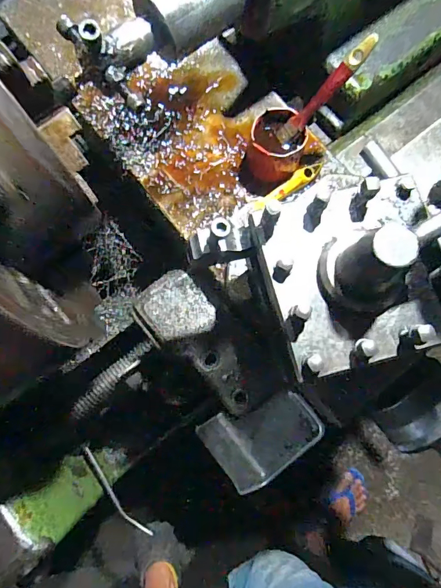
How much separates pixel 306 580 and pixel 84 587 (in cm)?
86.9

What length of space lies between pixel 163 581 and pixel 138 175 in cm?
55.5

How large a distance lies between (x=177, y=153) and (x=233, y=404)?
0.320m

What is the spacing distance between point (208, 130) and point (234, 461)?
1.387 ft

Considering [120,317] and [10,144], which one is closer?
[10,144]

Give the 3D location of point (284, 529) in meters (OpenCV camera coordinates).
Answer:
(0.184, 0.683, 1.198)

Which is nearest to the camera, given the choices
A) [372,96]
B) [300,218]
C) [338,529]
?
[300,218]

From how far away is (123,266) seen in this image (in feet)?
2.108

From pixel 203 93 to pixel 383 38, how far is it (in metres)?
0.264

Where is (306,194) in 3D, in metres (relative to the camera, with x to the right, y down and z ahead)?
(0.104, -0.120, 0.497)

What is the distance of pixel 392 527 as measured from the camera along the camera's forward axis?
1.252 metres

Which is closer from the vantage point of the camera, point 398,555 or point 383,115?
point 383,115

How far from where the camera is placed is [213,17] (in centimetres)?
38.8

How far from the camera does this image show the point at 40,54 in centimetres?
53.5

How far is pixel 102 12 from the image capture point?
0.551 m

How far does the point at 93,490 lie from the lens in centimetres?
71.9

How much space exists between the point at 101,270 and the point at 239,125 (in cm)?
29.8

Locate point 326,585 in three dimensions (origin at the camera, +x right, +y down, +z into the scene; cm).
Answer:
(15.7, 43.1, 61.0)

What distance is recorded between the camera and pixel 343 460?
1227 mm

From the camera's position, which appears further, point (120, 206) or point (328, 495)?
point (328, 495)

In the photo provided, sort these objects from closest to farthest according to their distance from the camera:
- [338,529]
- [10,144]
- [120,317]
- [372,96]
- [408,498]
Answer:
[10,144]
[372,96]
[120,317]
[338,529]
[408,498]

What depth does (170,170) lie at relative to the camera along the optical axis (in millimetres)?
507

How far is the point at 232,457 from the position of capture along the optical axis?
0.528m
